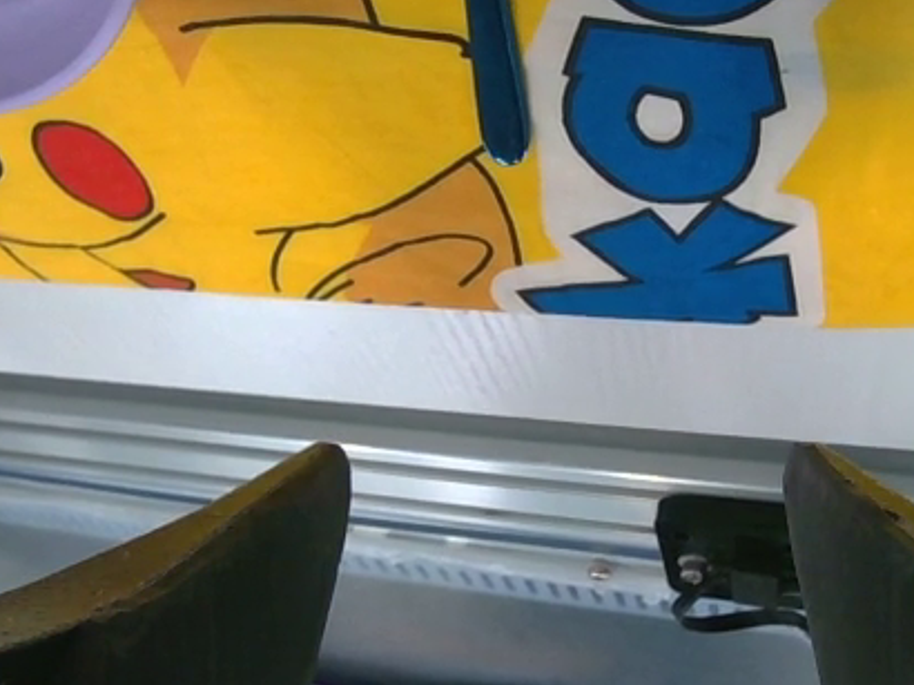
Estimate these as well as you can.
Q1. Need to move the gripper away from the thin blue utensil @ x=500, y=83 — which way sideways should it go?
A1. right

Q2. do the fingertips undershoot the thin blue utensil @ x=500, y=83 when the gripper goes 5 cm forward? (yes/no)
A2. yes

